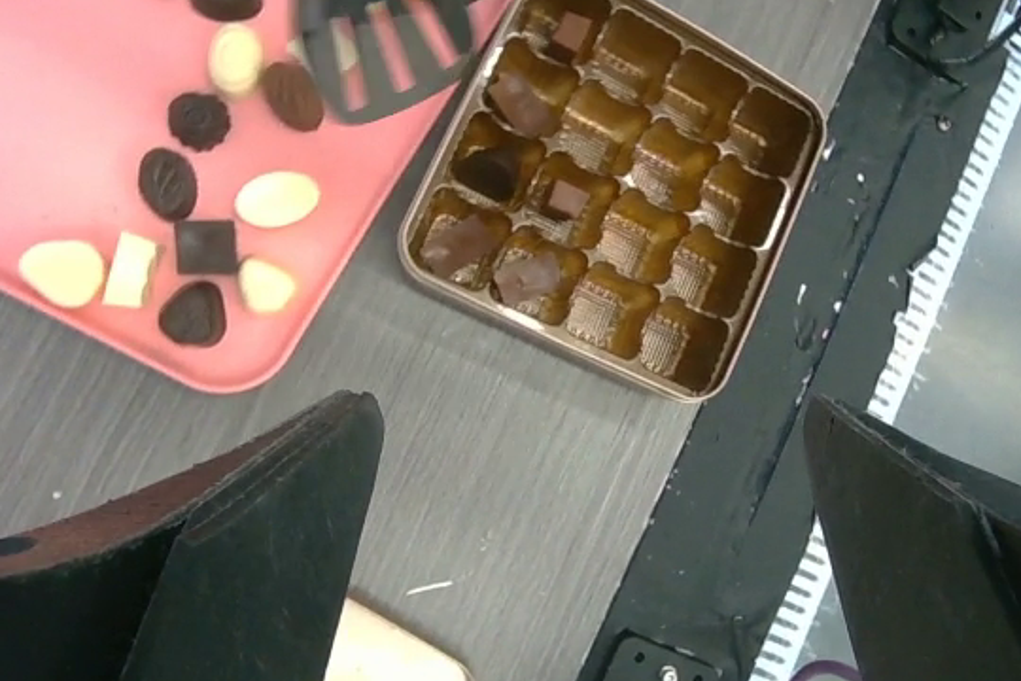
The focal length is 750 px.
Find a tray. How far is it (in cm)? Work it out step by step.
Location: (691, 150)
Endpoints: (461, 104), (775, 258)
Apparent size = √((775 - 461)² + (258 - 104)²) = 350 px
Physical size ≈ 18.4 cm
Depth = focal length × physical size / apparent size = 750 × 18.4 / 350 = 39.4 cm
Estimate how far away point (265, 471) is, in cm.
10.0
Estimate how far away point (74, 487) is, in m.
0.358
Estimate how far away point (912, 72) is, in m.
0.499
